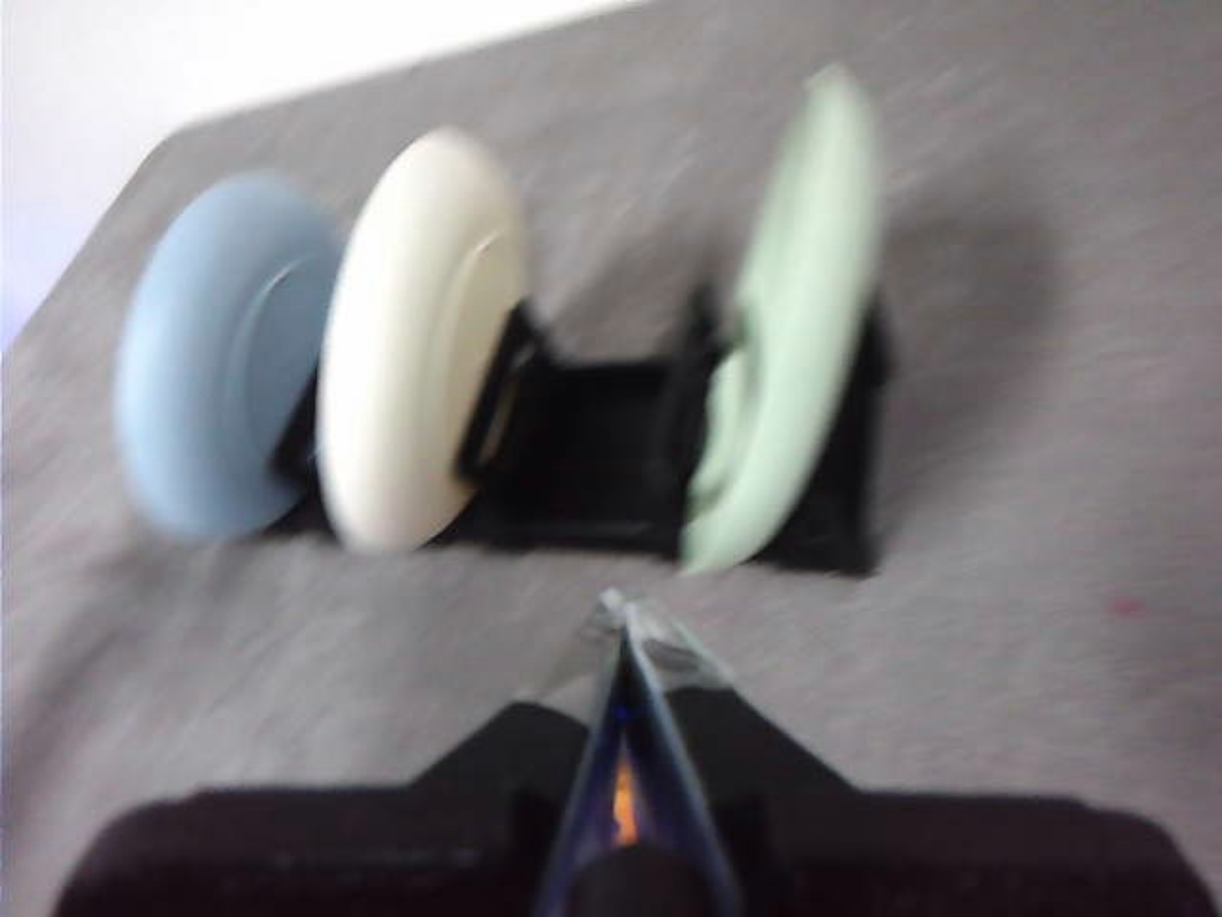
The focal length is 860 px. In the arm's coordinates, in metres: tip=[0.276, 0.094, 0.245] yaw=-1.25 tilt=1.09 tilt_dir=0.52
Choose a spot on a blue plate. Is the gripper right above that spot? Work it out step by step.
Blue plate: pixel (222, 335)
Going straight down, the gripper lands: below the picture
Gap right in the picture ≈ -0.234 m
Gap up in the picture ≈ 0.236 m
Picture right, in the arm's axes = (cos(yaw), sin(yaw)) = (cos(-1.25), sin(-1.25)) = (0.315, -0.949)
Picture up, in the arm's axes = (-sin(yaw), cos(yaw)) = (0.949, 0.315)
Move = gap right × picture right + gap up × picture up = -0.234 × (0.315, -0.949) + 0.236 × (0.949, 0.315) = (0.150, 0.296) m
Goal = tip + move = (0.276, 0.094) + (0.150, 0.296) = (0.426, 0.390) m
Distance to move = √(0.150² + 0.296²) = 0.332 m
Lined up (within 0.02 m)? 0.332 ≥ 0.02, so no
